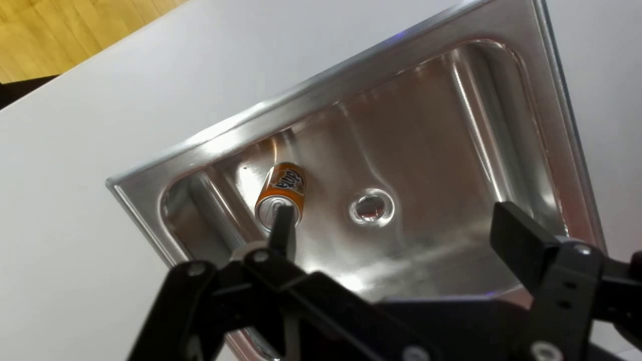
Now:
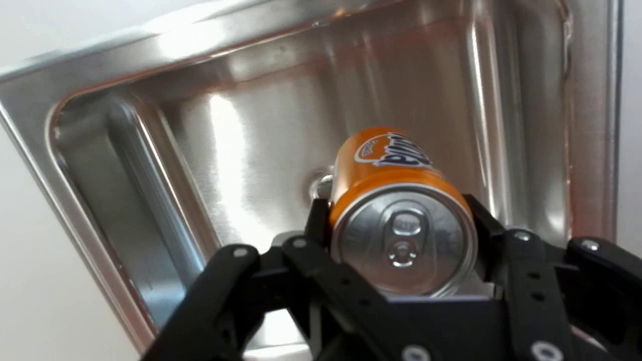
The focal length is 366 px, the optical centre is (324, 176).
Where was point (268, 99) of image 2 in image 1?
[305, 147]
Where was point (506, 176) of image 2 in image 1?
[504, 171]
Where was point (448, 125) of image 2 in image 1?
[450, 140]
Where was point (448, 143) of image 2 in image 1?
[453, 154]
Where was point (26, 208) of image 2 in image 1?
[147, 269]
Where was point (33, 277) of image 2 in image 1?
hidden
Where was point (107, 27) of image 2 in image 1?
[197, 130]
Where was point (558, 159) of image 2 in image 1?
[539, 155]
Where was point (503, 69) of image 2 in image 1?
[484, 93]
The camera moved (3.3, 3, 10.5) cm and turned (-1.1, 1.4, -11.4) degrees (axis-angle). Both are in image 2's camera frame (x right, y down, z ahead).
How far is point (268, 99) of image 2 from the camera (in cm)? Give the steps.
Match in image 1: (305, 147)
Lens distortion: small
With the camera's turn undone = (305, 147) rotated by (1.1, -1.4, 11.4) degrees = (303, 136)
Parallax in y = 136 - 99 = 37 px
Pixels from centre = 136 - 176 = -40 px
Depth = (focal length · move down - pixels from centre · move ahead) / parallax = (366 · 3 - (-40) · 10.5) / 37 = (1098 - (-420)) / 37 = 1518 / 37 = 41.0 cm
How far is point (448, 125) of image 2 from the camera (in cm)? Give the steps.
Match in image 1: (450, 140)
Lens distortion: small
With the camera's turn undone = (450, 140) rotated by (1.1, -1.4, 11.4) degrees = (446, 158)
Parallax in y = 158 - 125 = 33 px
Pixels from centre = 158 - 176 = -18 px
Depth = (focal length · move down - pixels from centre · move ahead) / parallax = (366 · 3 - (-18) · 10.5) / 33 = (1098 - (-189)) / 33 = 1287 / 33 = 39.0 cm
